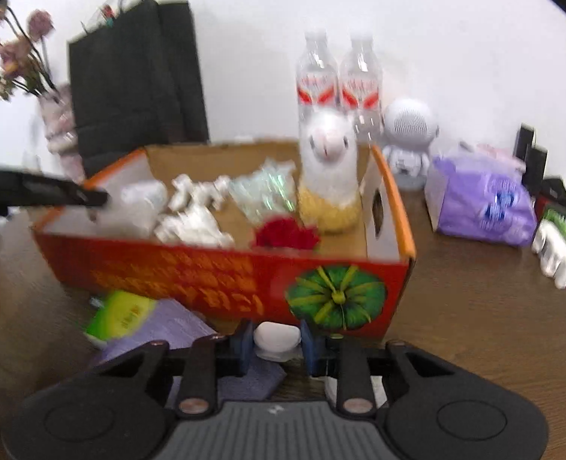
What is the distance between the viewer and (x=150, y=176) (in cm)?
38.4

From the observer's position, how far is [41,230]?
203mm

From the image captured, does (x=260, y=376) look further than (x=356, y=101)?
No

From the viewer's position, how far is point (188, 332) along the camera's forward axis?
0.478 ft

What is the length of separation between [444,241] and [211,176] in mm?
303

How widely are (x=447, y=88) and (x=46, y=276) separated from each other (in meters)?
0.61

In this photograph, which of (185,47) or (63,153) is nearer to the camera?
(185,47)

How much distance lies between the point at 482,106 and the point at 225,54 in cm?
43.2

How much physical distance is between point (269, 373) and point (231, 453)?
11.0cm

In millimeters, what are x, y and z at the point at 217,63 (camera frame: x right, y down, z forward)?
(-110, -293, 415)

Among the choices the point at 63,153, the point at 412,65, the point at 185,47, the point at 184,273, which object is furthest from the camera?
the point at 63,153

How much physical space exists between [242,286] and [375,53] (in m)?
0.40

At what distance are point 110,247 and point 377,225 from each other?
0.689 feet

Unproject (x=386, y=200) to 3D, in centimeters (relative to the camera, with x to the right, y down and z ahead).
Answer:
(8.2, -2.5, 21.0)

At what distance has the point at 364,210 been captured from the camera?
0.982 feet

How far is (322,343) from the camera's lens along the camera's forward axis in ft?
0.32

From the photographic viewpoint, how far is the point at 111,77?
34.7 cm

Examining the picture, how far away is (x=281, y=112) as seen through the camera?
0.44 meters

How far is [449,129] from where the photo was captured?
0.38 m

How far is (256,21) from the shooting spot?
14.26 inches

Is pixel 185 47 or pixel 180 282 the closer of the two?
pixel 180 282

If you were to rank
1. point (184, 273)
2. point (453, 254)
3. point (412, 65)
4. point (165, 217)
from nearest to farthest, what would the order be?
point (184, 273) → point (453, 254) → point (165, 217) → point (412, 65)

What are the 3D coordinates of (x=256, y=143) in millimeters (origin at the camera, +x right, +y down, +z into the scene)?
(-33, -109, 338)
